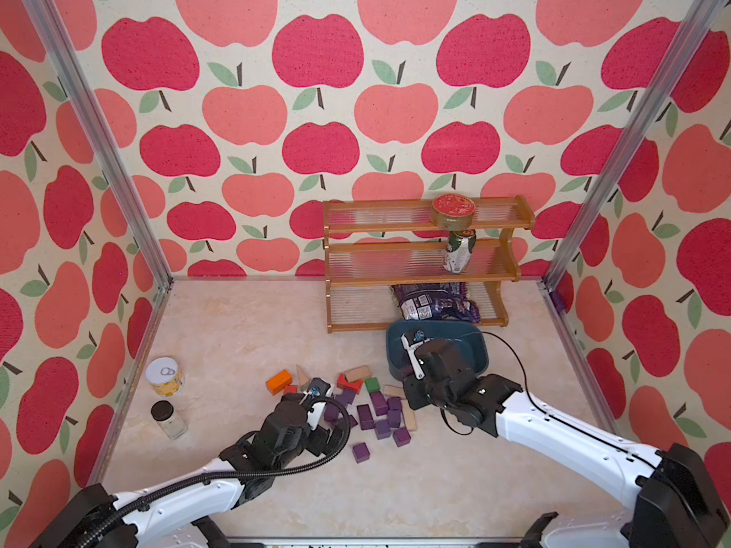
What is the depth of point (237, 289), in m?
1.220
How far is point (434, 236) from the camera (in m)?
1.164
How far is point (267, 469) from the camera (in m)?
0.654
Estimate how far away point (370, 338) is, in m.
1.090
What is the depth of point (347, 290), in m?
1.206
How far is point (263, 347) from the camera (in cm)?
108.2
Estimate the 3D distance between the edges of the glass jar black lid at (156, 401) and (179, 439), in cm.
10.4
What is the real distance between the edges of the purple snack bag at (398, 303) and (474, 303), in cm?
20.2
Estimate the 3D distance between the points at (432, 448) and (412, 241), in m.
0.580
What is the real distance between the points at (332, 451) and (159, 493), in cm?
35.0
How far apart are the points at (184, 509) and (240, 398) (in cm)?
47.9
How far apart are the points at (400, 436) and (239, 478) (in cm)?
40.9
